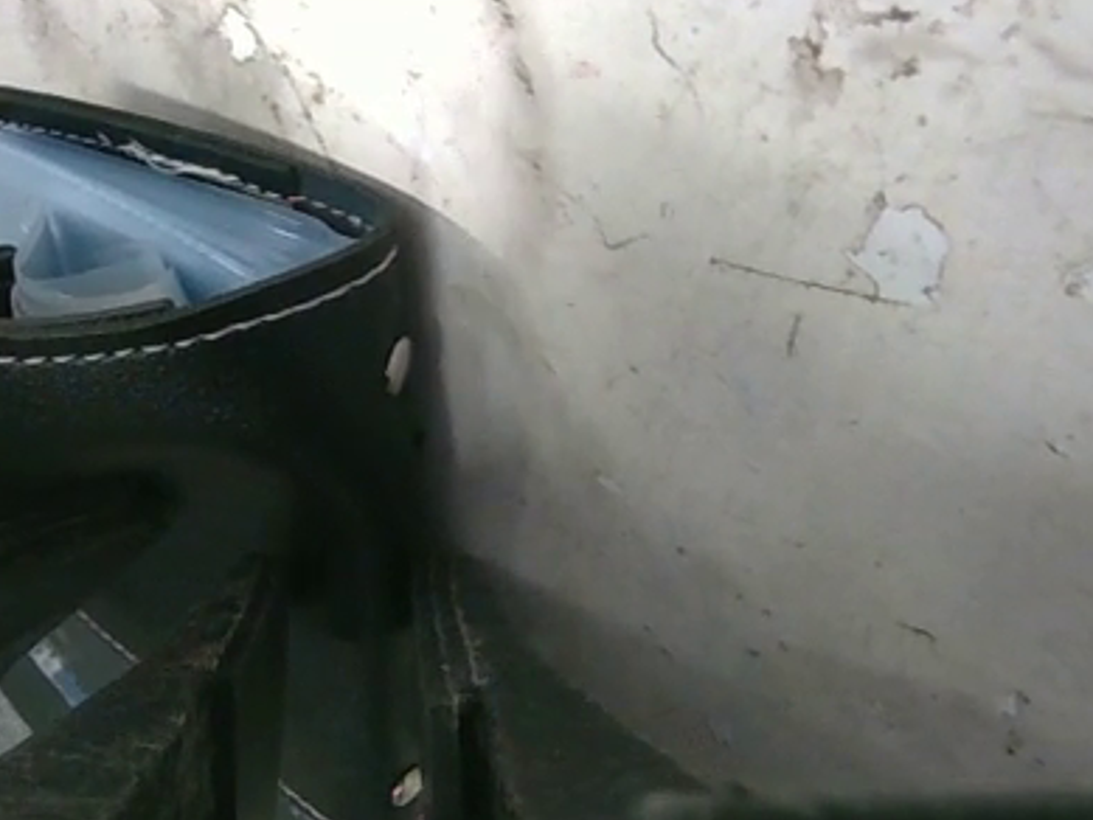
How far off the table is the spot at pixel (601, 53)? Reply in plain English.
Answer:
Relative to the table, the height of the spot at pixel (601, 53) is 0.0cm.
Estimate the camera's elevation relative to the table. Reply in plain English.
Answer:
The camera is 7.7cm above the table.
